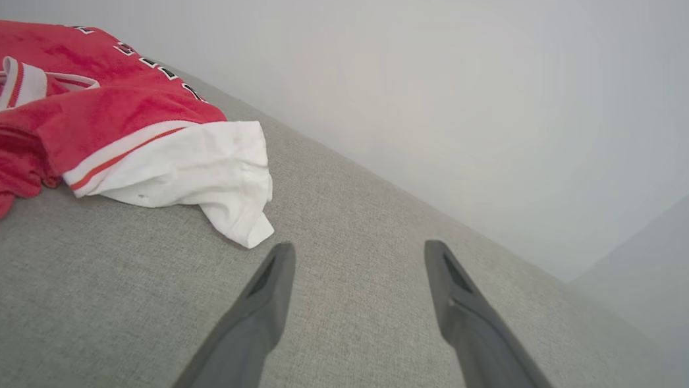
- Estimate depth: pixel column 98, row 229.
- 19.9 cm
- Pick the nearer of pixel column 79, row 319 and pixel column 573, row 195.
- pixel column 79, row 319
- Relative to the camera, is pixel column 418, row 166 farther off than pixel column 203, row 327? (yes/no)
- yes
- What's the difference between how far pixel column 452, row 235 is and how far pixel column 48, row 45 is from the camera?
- 12.0 cm
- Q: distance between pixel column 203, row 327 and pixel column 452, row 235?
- 26.9 cm
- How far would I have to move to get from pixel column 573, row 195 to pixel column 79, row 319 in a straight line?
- 77.4 cm
